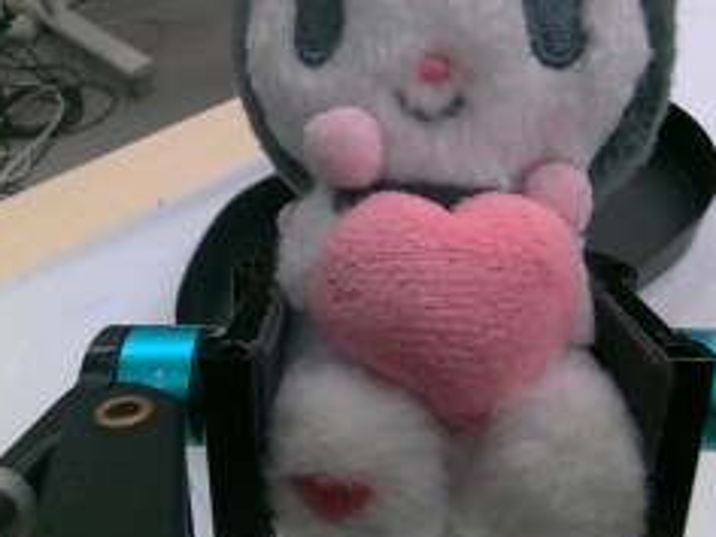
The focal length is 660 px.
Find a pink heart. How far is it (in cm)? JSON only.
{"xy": [444, 301], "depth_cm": 7.1}
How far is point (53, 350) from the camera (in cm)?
30.7
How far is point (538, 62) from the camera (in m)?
0.08
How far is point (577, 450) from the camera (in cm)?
7.3
